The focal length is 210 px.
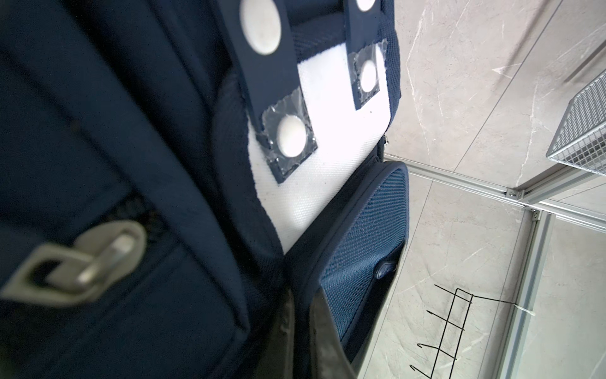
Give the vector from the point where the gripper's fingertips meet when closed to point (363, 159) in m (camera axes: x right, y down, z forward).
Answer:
(0.036, -0.063, 0.031)

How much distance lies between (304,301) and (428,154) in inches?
28.94

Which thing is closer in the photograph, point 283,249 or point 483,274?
point 283,249

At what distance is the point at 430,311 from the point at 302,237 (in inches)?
30.51

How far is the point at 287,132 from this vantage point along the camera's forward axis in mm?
77

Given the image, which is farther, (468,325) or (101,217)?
(468,325)

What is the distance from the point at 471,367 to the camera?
0.586m

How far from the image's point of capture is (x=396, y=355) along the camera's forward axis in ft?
2.159

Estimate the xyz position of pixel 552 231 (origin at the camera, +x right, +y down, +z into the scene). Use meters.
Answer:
(0.708, 0.137, 0.600)

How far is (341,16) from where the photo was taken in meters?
0.087

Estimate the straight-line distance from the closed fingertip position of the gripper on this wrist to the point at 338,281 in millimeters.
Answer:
22

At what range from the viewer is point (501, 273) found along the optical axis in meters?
0.624

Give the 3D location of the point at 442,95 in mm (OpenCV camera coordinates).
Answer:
(300, -170, 452)

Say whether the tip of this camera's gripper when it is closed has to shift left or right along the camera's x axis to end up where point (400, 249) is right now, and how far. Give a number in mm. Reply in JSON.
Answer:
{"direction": "right", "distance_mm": 73}

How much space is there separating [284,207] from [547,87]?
495 millimetres

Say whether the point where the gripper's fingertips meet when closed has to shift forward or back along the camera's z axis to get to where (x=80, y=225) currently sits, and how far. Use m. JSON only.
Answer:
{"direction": "back", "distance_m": 0.043}

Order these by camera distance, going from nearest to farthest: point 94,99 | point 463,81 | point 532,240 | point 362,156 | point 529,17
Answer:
1. point 94,99
2. point 362,156
3. point 529,17
4. point 463,81
5. point 532,240

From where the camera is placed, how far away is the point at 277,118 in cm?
7.3

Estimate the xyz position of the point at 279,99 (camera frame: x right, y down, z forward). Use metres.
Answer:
(-0.008, -0.026, 0.071)

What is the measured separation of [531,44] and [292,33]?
1.372ft

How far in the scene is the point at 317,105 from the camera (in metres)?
0.089

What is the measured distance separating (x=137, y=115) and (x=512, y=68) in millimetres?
496

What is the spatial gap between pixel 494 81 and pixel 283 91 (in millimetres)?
474

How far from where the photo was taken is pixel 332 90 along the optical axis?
0.094 metres

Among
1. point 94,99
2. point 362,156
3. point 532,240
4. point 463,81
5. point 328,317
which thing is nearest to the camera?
point 94,99

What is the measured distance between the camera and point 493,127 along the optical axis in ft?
1.525

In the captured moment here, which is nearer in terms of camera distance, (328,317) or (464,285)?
(328,317)
